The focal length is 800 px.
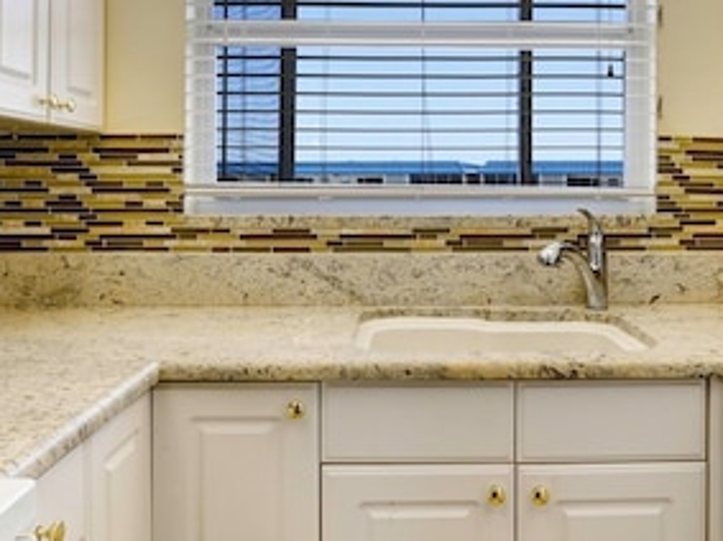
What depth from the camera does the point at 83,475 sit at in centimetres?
124

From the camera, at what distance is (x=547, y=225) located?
6.75 ft

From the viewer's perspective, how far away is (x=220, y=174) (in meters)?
2.15

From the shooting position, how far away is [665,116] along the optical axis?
6.71 ft

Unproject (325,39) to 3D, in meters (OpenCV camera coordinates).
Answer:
(-0.09, -0.62, 2.08)

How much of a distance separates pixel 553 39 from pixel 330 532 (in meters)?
1.34

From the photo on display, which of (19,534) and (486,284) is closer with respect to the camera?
(19,534)

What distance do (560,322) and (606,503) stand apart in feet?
1.88

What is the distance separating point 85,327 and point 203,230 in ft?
1.37

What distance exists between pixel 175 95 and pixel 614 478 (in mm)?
1405

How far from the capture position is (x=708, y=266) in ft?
6.72

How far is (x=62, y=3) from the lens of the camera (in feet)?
5.87

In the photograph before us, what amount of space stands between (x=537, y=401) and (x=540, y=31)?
3.49 feet

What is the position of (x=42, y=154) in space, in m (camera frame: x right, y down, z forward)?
(-0.82, -0.31, 2.12)

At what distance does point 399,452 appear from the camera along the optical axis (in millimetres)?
1528

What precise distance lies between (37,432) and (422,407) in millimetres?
680

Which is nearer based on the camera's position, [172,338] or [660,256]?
[172,338]

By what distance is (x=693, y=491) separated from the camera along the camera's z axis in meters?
1.49

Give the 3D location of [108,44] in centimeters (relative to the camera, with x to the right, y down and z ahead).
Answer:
(-65, -59, 207)

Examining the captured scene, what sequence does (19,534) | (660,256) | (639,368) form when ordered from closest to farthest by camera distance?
(19,534) → (639,368) → (660,256)

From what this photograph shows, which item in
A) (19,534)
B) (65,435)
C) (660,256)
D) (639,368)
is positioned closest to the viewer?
(19,534)

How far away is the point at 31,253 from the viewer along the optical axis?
2133mm

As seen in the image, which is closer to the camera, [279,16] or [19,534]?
[19,534]
